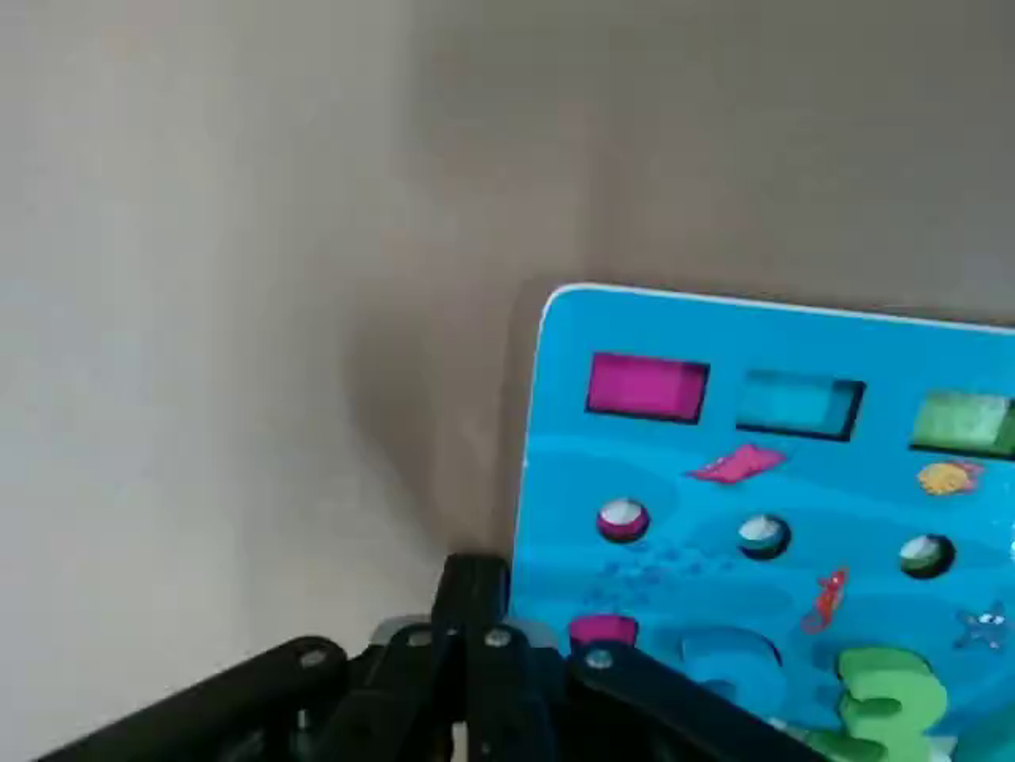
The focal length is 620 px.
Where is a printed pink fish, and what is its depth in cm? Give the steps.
Position in the image: (749, 459)
Opposite edges: (701, 480), (773, 450)
Apparent size = √((773 - 701)² + (480 - 450)²) = 78 px
Actual size ≈ 1.7 cm
Distance from the camera = focal length × actual size / apparent size = 620 × 1.7 / 78 = 13.5 cm
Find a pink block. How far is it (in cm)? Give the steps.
Position in the image: (651, 388)
Opposite edges: (590, 381), (703, 393)
Apparent size = √((703 - 590)² + (393 - 381)²) = 114 px
Actual size ≈ 2.5 cm
Distance from the camera = focal length × actual size / apparent size = 620 × 2.5 / 114 = 13.6 cm
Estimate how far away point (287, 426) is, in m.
0.15
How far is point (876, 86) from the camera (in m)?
0.12
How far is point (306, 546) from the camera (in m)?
0.16
